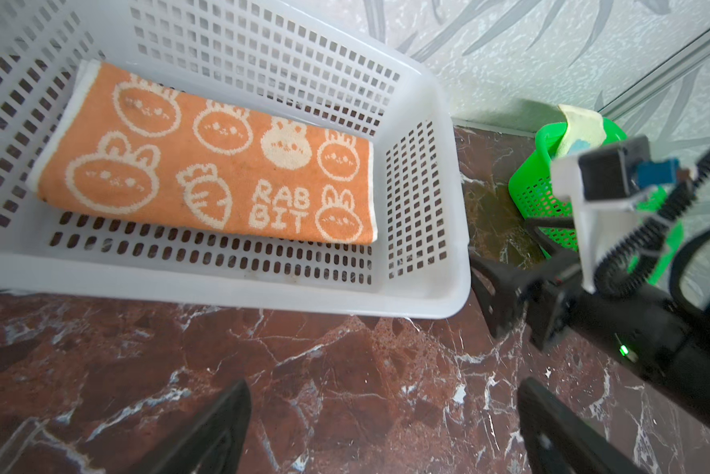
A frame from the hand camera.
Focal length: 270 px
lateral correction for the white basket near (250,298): Left
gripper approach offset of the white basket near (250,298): 6.1 centimetres
